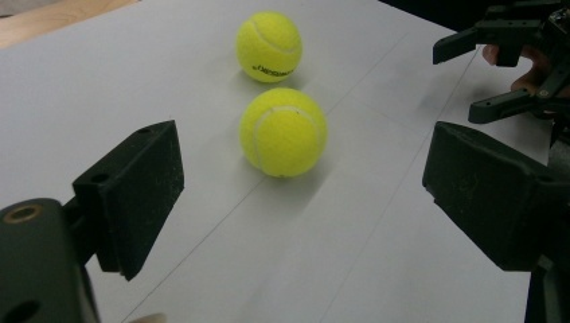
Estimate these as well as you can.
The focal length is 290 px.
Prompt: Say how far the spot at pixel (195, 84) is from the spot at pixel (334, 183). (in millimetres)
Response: 170

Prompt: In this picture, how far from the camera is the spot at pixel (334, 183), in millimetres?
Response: 238

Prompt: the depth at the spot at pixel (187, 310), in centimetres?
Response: 16.8

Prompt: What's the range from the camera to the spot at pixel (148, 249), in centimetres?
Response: 7.8

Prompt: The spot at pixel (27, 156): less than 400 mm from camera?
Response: Yes.

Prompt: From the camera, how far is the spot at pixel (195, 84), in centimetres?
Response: 29.2

